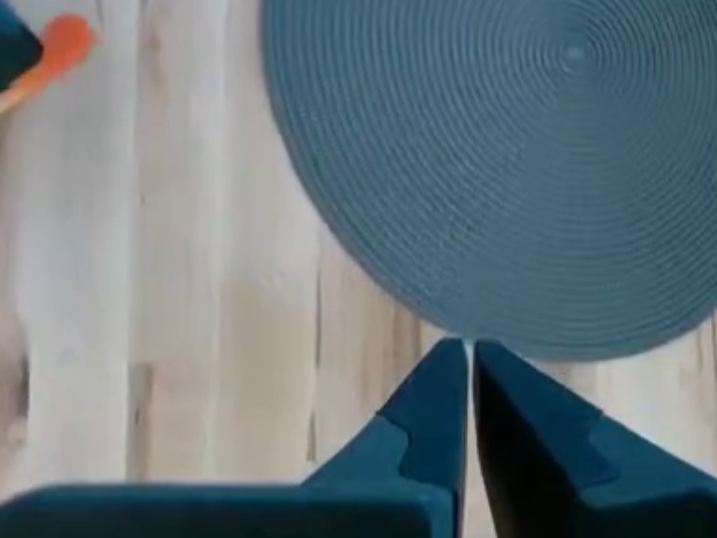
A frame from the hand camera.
[request] camera to the surface at [209, 317] distance pls
[reply] 32.0 centimetres
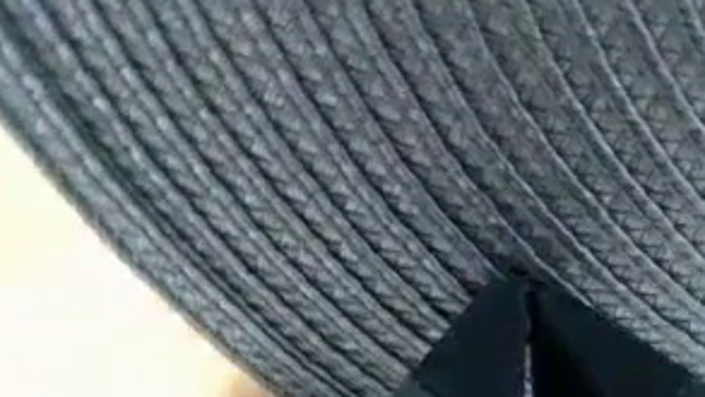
[request] camera to the surface at [701, 30] distance pls
[reply] 8.5 centimetres
